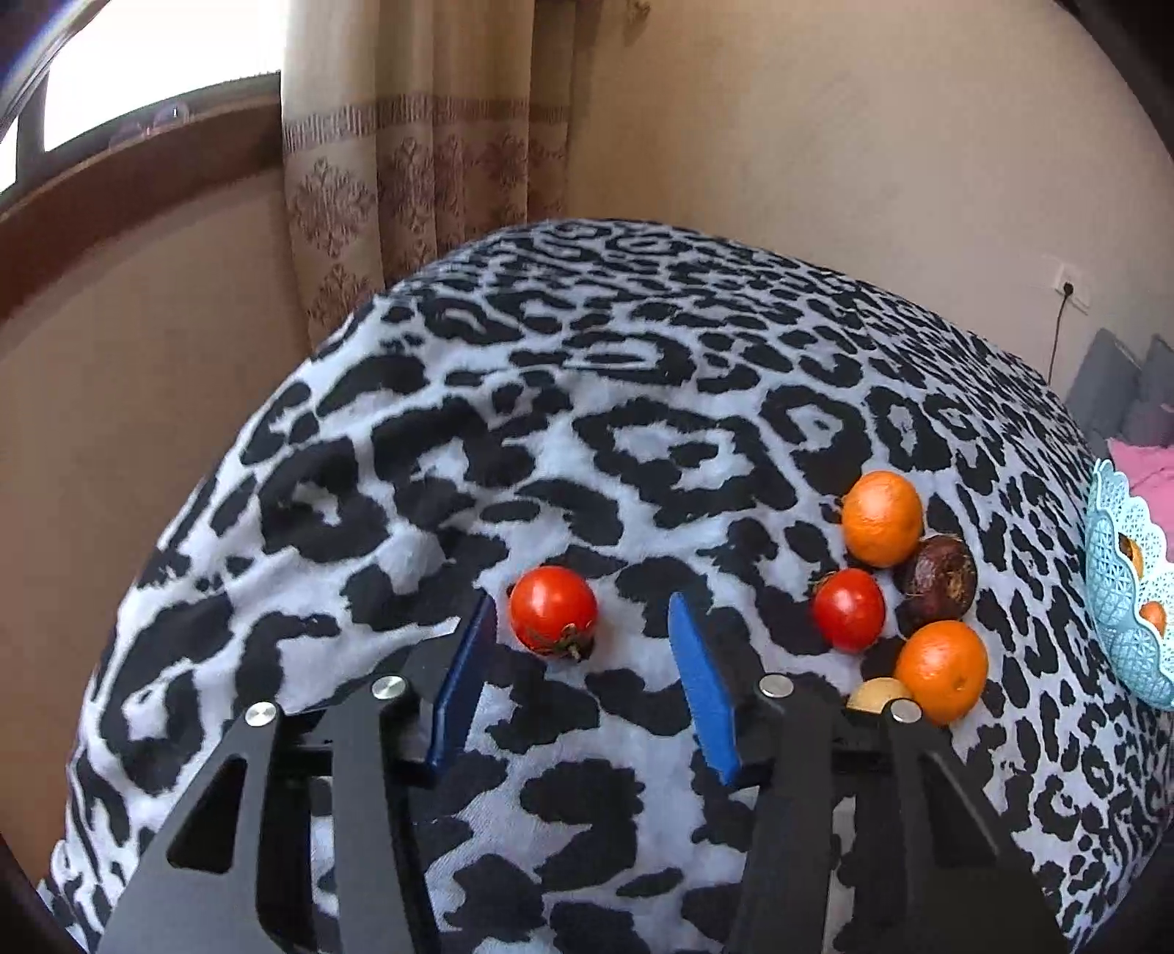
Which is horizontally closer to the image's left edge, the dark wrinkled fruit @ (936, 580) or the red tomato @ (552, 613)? The red tomato
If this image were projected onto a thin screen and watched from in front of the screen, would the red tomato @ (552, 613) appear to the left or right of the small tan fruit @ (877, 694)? Left
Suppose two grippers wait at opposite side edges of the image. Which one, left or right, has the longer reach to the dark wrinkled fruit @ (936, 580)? Left
